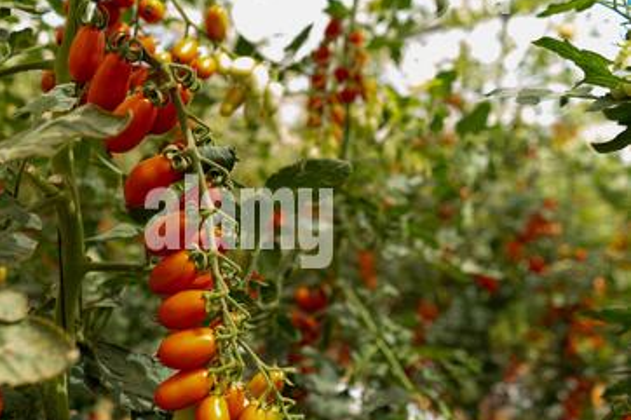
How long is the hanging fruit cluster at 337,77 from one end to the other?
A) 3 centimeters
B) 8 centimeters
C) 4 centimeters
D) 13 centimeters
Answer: D
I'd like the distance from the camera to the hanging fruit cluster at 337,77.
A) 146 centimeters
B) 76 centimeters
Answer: A
